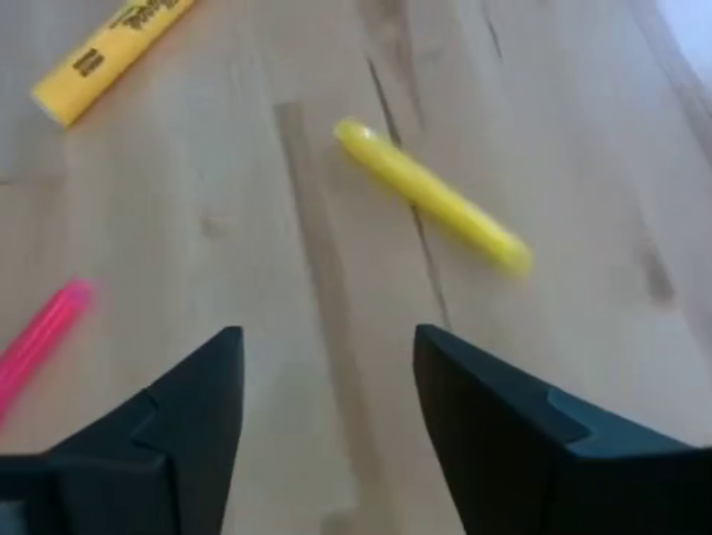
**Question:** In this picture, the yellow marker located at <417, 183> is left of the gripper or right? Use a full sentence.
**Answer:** Compared with the jaws, the yellow marker located at <417, 183> is off to the right.

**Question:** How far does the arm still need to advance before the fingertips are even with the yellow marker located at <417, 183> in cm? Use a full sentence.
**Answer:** The remaining forward travel before the fingers are even with the yellow marker located at <417, 183> is 9.1 centimetres.

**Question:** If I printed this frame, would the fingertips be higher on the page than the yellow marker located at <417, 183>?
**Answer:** No.

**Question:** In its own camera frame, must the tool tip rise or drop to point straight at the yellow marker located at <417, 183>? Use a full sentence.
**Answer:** To line up on the yellow marker located at <417, 183>, the camera view shows the gripper should go up.

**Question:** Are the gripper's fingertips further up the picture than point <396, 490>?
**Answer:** Yes.

